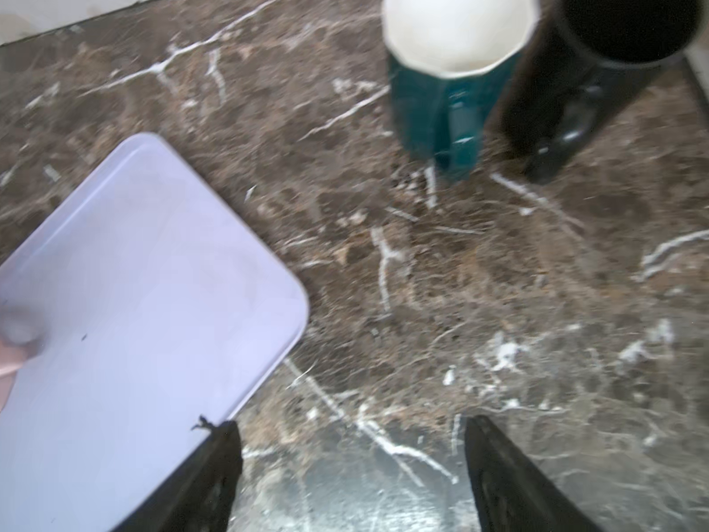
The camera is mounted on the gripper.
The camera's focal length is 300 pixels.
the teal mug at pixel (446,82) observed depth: 16.3 cm
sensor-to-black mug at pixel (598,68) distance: 16.9 cm
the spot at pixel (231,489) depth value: 8.7 cm
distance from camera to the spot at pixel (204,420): 25.1 cm
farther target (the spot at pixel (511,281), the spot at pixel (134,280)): the spot at pixel (134,280)
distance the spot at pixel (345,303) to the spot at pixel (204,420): 14.9 cm
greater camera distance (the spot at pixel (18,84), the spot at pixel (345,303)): the spot at pixel (18,84)
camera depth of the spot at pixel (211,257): 27.9 cm
